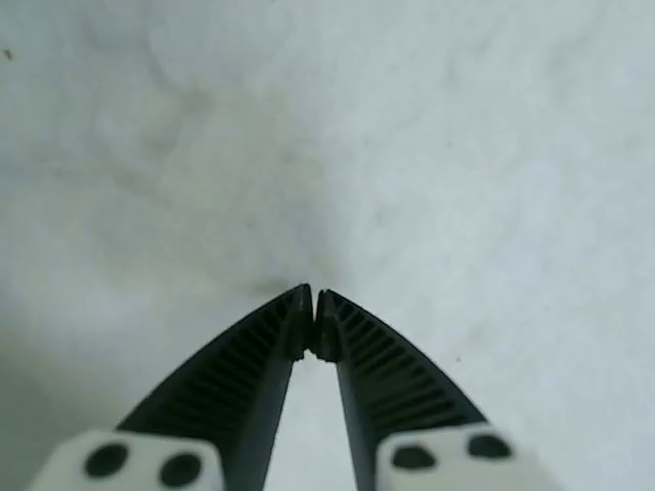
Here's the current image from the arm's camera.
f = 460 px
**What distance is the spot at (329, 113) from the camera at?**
Estimated at 11.1 cm.

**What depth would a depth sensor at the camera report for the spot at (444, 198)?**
About 12.0 cm from the camera.

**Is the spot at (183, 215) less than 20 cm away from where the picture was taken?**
Yep

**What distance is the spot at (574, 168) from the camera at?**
12.1 cm or so.

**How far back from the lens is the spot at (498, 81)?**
Maybe 11.3 cm.

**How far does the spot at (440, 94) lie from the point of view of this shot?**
Roughly 11.2 cm.

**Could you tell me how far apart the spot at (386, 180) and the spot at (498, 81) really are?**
The distance is about 3.6 cm.

